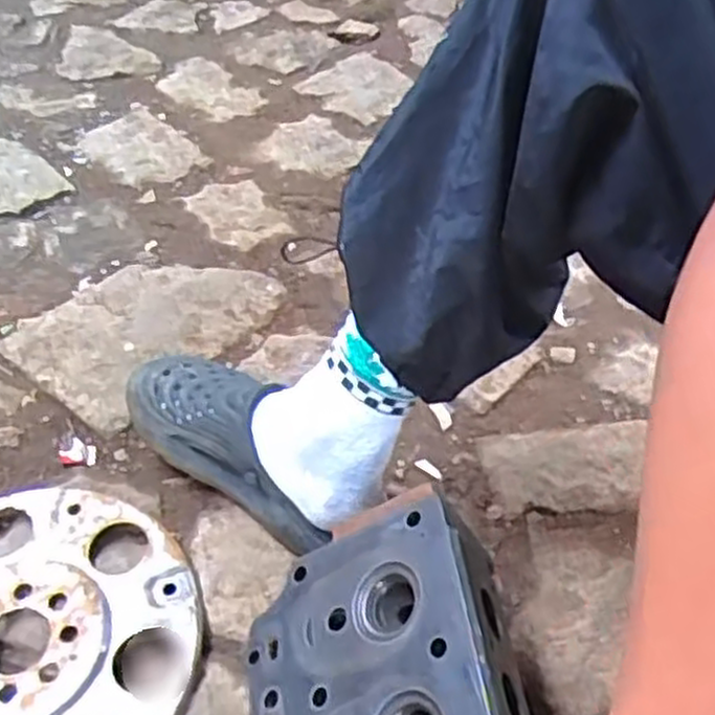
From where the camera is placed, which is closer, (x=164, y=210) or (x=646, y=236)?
(x=646, y=236)

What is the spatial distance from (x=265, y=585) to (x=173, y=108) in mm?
790

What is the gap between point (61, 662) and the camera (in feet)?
2.01

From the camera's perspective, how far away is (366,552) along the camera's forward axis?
57.1 cm

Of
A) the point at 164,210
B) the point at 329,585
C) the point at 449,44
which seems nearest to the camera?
the point at 449,44

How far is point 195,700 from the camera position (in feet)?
2.02

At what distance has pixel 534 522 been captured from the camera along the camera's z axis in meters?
0.75

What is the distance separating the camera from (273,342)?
87.4 cm

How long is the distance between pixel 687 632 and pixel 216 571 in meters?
0.44

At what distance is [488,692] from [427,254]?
26.6cm

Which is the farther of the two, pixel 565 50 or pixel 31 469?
pixel 31 469

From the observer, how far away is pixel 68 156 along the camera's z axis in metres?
1.09

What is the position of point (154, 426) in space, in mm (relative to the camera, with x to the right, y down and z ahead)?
(-180, 60, 729)

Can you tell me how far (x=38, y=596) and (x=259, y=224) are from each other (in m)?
0.55

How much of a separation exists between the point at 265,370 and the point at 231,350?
0.05 metres

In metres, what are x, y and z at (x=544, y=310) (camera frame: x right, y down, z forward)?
(0.133, -0.034, 0.584)

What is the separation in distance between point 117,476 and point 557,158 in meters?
0.50

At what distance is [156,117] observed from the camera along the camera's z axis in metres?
1.18

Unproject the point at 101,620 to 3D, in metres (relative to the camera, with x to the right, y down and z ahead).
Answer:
(-0.196, 0.199, 0.639)

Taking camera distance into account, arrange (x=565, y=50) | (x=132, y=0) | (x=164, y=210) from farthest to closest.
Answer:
1. (x=132, y=0)
2. (x=164, y=210)
3. (x=565, y=50)

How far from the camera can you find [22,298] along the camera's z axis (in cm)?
90.0

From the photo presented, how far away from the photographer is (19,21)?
51.81 inches

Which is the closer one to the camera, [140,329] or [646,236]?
[646,236]
